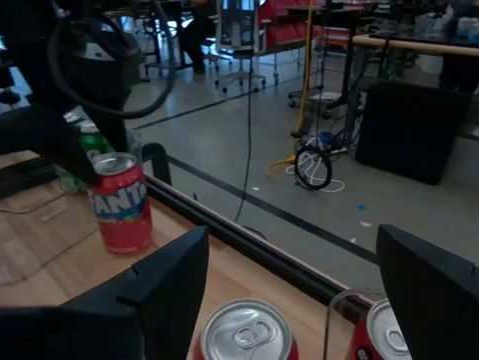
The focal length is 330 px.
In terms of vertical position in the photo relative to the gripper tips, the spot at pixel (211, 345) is further down.
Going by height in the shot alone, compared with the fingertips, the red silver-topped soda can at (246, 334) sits lower.
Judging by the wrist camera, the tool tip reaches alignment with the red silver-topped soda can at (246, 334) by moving down.
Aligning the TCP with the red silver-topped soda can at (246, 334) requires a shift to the left.
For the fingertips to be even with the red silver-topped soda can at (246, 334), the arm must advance 2 inches.
